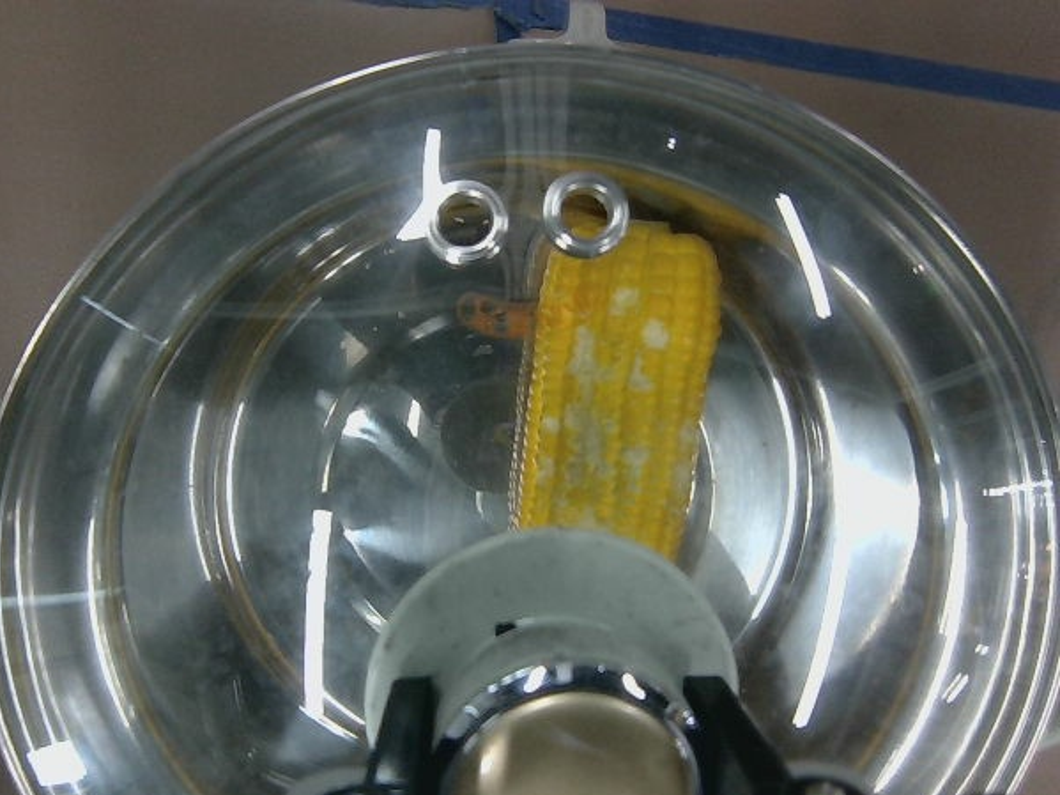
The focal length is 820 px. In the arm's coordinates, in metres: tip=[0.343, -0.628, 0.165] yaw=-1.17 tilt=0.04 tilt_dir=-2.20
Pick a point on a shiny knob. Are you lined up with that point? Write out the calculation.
Shiny knob: pixel (565, 778)
Going straight down, the gripper lands at: (557, 721)
Offset right in the image ≈ -0.002 m
Offset up in the image ≈ 0.006 m (as if seen from straight overhead; perspective puts the point's pixel below the landing spot)
Image right, in the arm's axes = (cos(yaw), sin(yaw)) = (cos(-1.17), sin(-1.17)) = (0.390, -0.921)
Image up, in the arm's axes = (-sin(yaw), cos(yaw)) = (0.921, 0.390)
Move = offset right * image right + offset up * image up = -0.002 * (0.390, -0.921) + 0.006 * (0.921, 0.390) = (0.005, 0.004) m
Goal = tip + move = (0.343, -0.628) + (0.005, 0.004) = (0.348, -0.624) m
Length of the move = sqrt(0.005^2 + 0.004^2) = 0.006 m
Lined up (within 0.02 m)? 0.006 < 0.02, so yes
